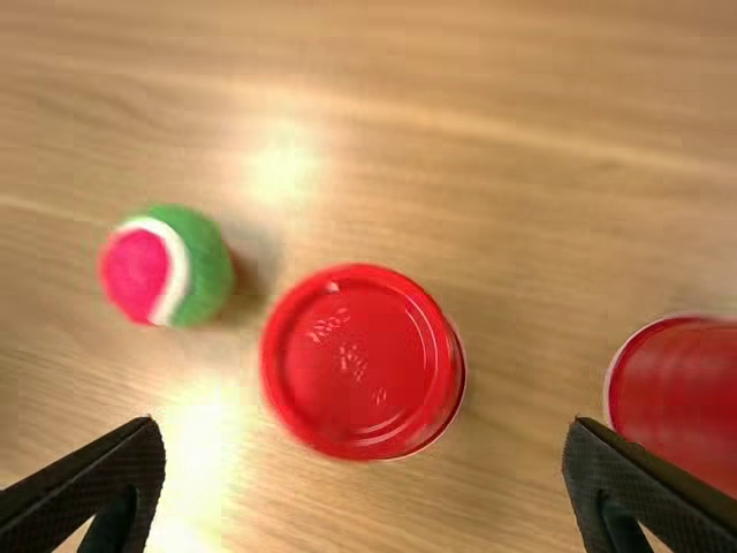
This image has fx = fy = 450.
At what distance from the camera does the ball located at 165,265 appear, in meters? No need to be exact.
0.21 m
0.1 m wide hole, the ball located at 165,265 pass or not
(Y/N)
Y
